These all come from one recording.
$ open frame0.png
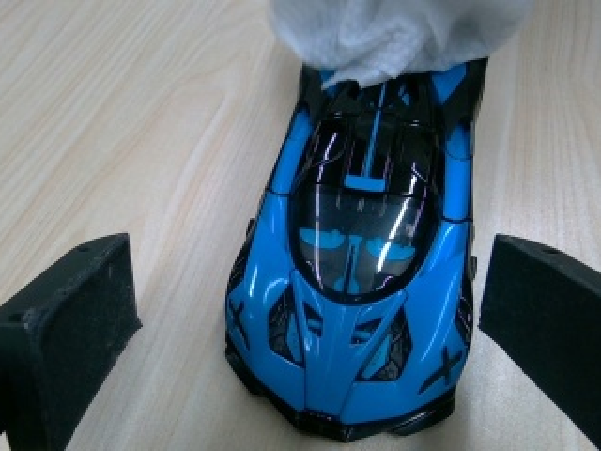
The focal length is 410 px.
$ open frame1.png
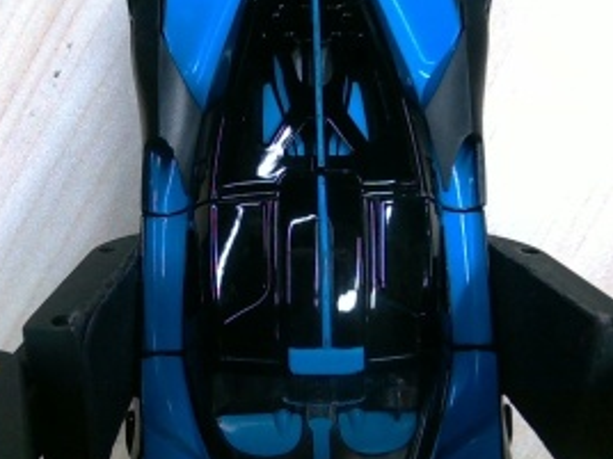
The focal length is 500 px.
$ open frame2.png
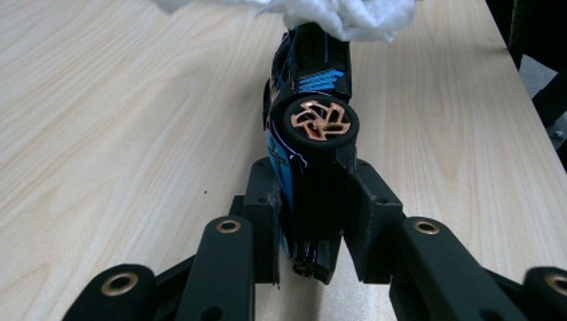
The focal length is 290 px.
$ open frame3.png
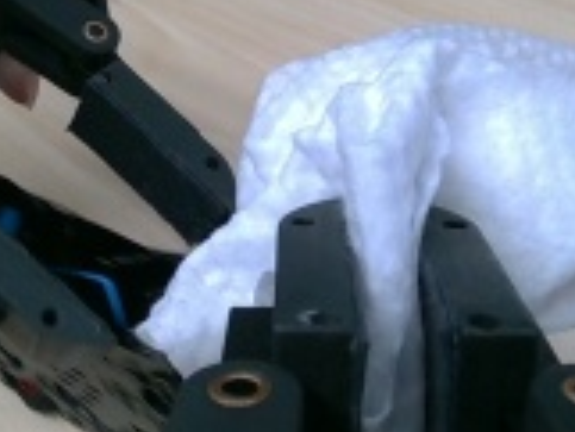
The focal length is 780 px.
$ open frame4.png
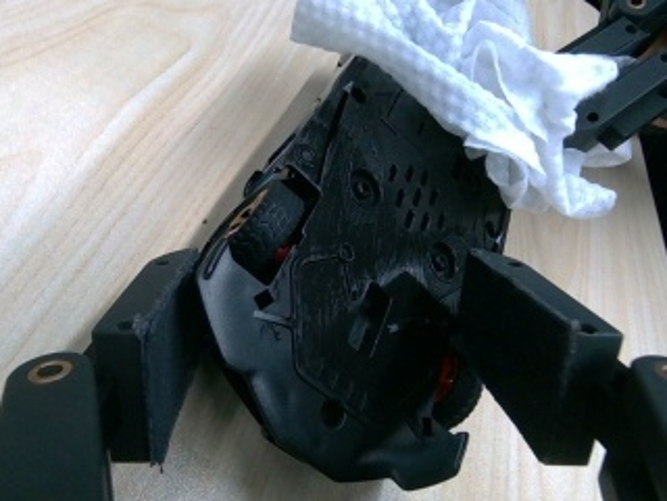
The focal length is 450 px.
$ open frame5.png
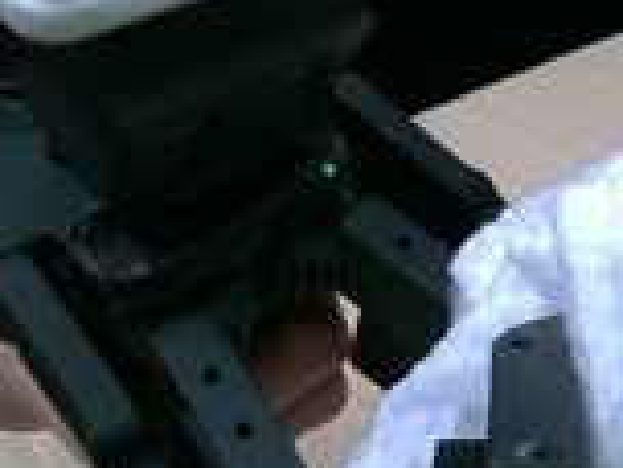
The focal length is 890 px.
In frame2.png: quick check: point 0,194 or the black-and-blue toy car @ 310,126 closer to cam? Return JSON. {"estimate": "black-and-blue toy car @ 310,126"}
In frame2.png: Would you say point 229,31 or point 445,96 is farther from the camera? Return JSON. {"estimate": "point 229,31"}
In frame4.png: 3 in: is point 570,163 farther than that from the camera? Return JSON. {"estimate": true}
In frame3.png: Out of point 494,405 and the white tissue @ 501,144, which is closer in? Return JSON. {"estimate": "point 494,405"}
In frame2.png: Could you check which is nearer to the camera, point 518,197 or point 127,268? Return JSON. {"estimate": "point 127,268"}
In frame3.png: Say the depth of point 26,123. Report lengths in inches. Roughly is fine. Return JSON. {"estimate_in": 12}
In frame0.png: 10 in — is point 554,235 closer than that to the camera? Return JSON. {"estimate": true}
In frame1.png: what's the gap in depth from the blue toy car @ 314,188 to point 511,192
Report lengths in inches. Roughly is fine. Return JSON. {"estimate_in": 2}
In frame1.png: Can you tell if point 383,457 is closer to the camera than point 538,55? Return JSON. {"estimate": true}
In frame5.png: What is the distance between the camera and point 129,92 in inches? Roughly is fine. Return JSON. {"estimate_in": 5}
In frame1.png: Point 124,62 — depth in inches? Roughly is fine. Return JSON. {"estimate_in": 5}
